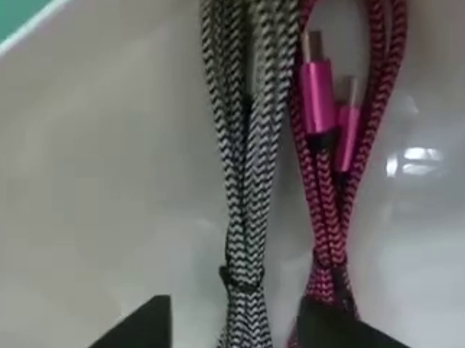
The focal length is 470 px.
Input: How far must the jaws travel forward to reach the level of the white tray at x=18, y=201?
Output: 51 mm
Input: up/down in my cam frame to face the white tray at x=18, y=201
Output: up
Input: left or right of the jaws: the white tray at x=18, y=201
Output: left
